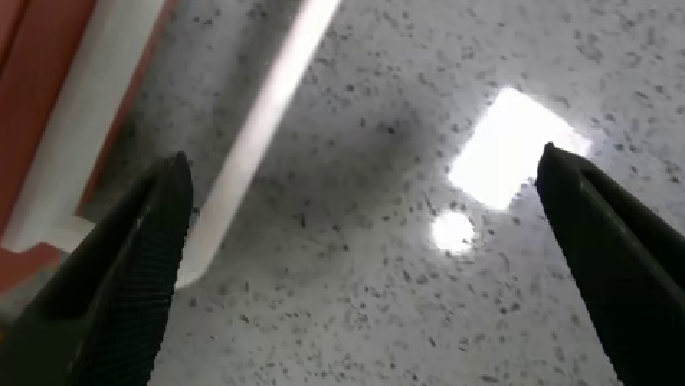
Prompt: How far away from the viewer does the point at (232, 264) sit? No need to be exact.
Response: Maybe 0.19 m.

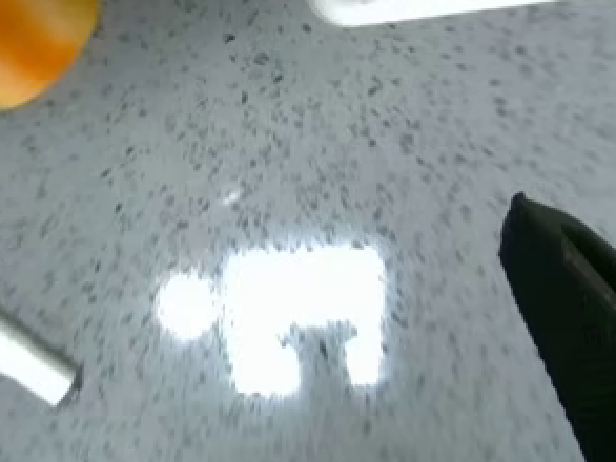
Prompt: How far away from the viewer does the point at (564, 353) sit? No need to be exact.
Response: Maybe 0.11 m.

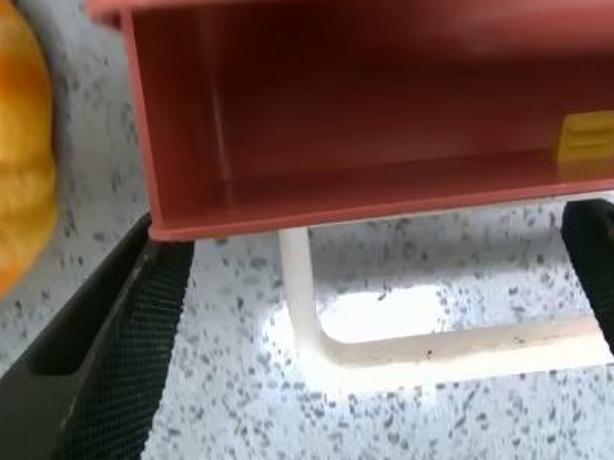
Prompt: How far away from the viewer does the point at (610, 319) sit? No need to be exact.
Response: Maybe 0.10 m.

